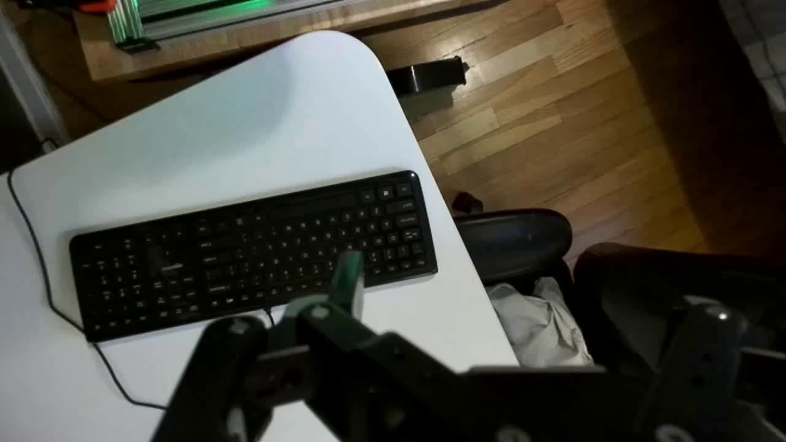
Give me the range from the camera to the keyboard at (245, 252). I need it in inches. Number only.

22.5

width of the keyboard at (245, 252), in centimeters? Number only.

13.6

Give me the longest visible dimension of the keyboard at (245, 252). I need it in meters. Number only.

0.451

